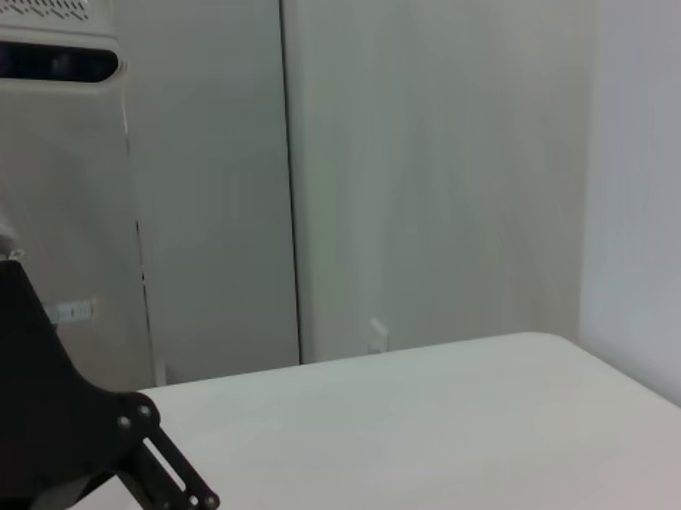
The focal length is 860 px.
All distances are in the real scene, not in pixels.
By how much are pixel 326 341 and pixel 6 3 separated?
1819 millimetres

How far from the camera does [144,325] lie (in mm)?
2236

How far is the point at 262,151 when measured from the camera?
2.182 metres

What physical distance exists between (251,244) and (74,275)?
1.484ft

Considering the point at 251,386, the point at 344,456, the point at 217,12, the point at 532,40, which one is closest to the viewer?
the point at 344,456

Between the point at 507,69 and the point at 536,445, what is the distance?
2.291 feet

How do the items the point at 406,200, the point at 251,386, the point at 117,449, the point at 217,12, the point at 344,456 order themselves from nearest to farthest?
the point at 117,449, the point at 344,456, the point at 251,386, the point at 406,200, the point at 217,12

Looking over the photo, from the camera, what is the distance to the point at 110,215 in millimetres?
2120

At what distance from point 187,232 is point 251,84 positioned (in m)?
0.409

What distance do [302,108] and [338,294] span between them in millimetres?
451

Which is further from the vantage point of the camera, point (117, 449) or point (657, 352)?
point (657, 352)

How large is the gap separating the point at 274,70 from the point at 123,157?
428 millimetres

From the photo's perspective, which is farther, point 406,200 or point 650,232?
point 406,200

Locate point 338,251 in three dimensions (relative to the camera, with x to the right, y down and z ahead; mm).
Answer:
(-5, -8, 1955)

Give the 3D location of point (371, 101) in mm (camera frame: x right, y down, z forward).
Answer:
(58, -293, 1645)

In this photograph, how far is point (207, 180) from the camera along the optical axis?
2.165 m

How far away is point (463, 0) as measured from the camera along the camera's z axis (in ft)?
4.177

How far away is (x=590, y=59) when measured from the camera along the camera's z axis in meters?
0.736

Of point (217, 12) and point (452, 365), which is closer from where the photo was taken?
point (452, 365)

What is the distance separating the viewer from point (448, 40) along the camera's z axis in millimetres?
1330

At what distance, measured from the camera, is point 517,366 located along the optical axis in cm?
72.0

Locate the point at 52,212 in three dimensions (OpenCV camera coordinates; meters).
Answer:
(-0.702, -0.102, 2.083)

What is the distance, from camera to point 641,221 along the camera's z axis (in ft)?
2.272
